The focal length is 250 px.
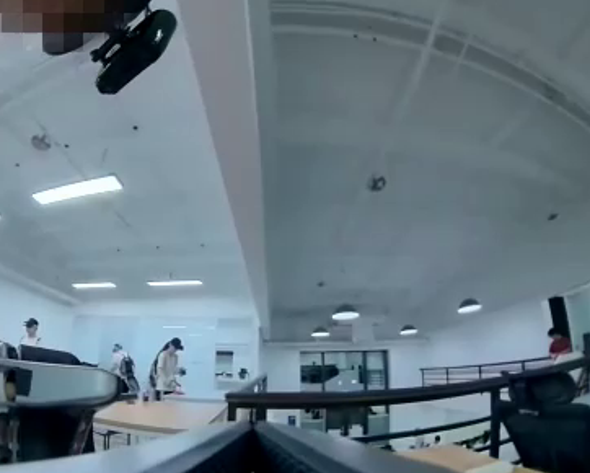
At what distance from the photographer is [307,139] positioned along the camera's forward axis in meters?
2.840

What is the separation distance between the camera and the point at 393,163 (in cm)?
315.4

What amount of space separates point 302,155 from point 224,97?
213.0cm

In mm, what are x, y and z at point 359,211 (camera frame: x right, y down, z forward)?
(1000, -407, 3908)

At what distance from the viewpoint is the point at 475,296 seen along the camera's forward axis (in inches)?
215.62

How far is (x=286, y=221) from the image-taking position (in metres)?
4.053

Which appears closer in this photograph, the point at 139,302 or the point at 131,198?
the point at 131,198

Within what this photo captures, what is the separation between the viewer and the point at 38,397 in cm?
7.8

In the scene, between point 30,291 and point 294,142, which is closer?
point 294,142

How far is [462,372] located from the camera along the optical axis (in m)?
5.442

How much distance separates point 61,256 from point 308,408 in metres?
6.397

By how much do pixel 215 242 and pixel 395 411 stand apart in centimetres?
775.4

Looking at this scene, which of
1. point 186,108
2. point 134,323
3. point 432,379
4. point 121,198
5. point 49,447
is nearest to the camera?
point 49,447

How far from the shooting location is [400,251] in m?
4.920

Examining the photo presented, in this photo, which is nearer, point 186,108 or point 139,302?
point 186,108

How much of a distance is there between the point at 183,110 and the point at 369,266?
4.586 m

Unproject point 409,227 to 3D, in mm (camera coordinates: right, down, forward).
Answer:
(1998, -208, 4246)

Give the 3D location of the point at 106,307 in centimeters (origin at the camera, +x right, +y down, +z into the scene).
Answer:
(-455.6, 152.5, 471.1)

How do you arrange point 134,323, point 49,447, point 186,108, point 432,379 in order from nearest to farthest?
point 49,447 < point 186,108 < point 134,323 < point 432,379

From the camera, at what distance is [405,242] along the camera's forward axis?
15.178 feet

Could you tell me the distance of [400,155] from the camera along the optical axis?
303.8 centimetres

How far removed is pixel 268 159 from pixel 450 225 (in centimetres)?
334.8

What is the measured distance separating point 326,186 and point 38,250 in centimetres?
605.6
